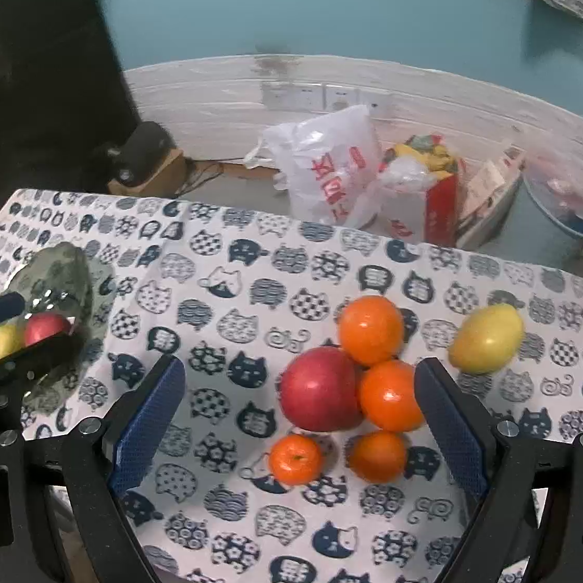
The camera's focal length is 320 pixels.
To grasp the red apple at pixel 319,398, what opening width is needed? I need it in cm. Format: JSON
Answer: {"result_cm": 6.3}
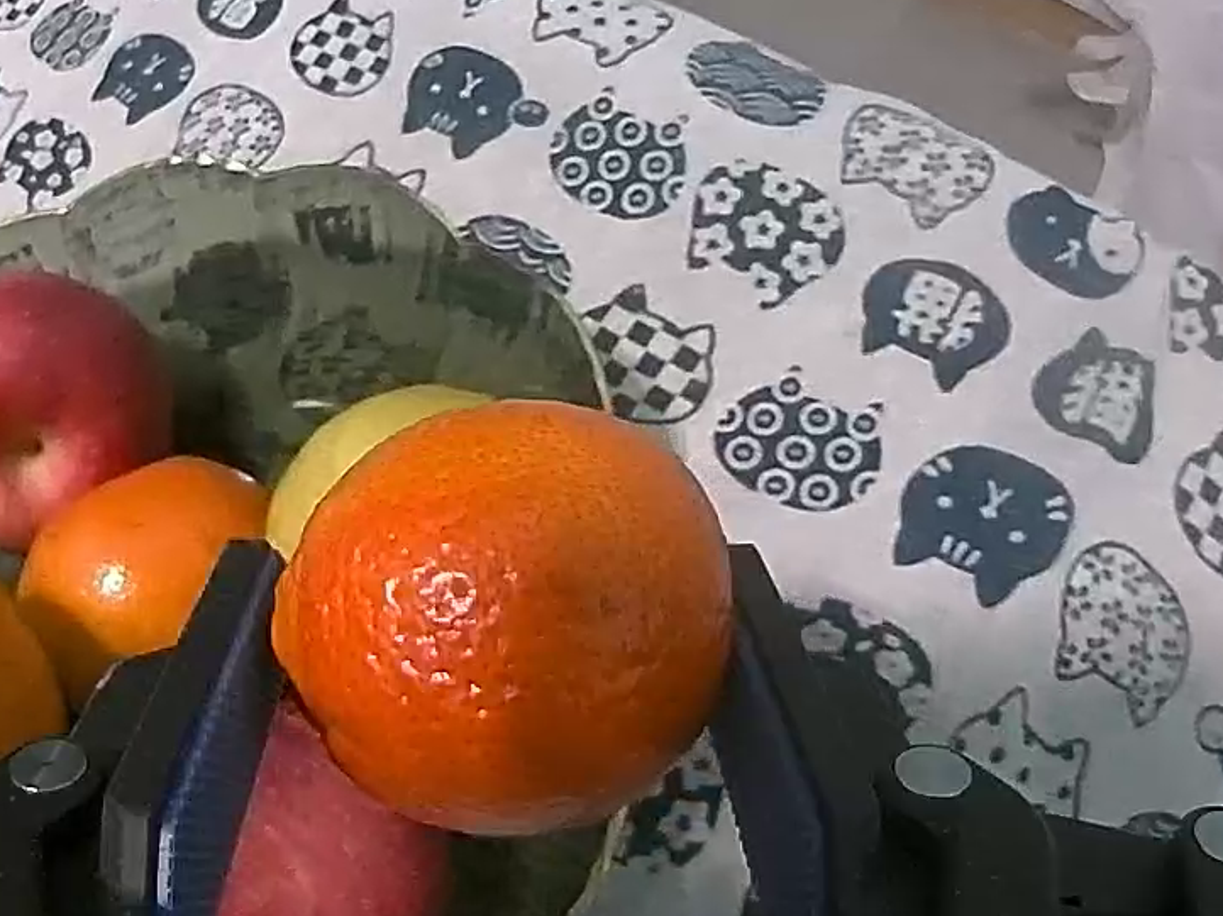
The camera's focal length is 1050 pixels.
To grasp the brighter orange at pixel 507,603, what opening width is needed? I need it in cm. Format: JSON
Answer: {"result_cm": 4.3}
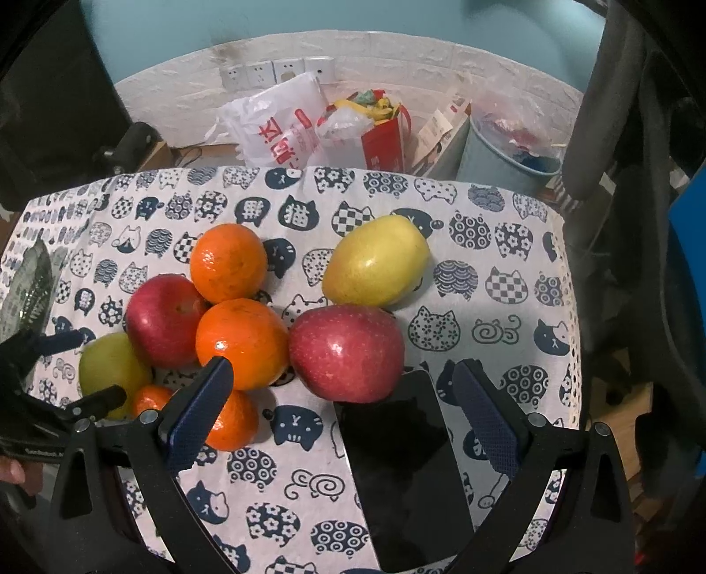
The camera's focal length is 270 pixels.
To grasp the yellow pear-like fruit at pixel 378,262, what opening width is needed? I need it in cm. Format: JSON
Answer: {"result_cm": 5.6}
